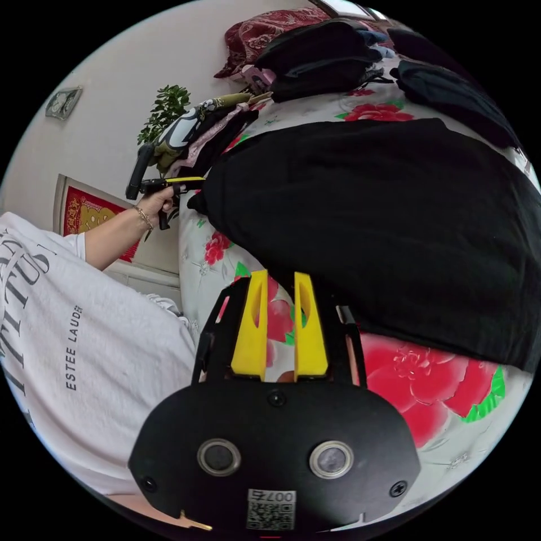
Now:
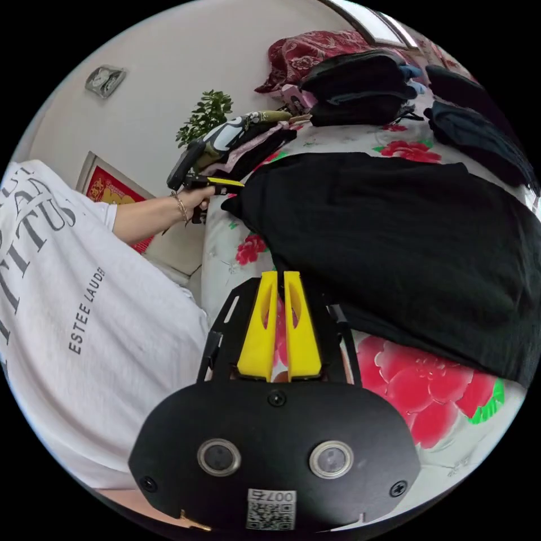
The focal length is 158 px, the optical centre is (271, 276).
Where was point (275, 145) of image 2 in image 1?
[237, 129]
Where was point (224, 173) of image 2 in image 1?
[188, 169]
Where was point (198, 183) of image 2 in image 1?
[154, 187]
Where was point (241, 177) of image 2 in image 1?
[205, 170]
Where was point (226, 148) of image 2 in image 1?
[184, 143]
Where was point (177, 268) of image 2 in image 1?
[166, 269]
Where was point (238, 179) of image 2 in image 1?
[200, 173]
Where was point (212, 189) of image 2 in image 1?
[170, 189]
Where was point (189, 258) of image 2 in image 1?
[174, 258]
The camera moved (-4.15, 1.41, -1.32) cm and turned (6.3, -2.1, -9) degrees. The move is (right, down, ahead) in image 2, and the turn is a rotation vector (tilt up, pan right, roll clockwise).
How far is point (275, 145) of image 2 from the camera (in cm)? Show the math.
Same point in image 1: (237, 129)
Lens distortion: too large to triangulate
Estimated depth ≈ 47.4 cm
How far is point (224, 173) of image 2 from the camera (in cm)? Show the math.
Same point in image 1: (188, 169)
Lens distortion: too large to triangulate
Estimated depth ≈ 49.8 cm
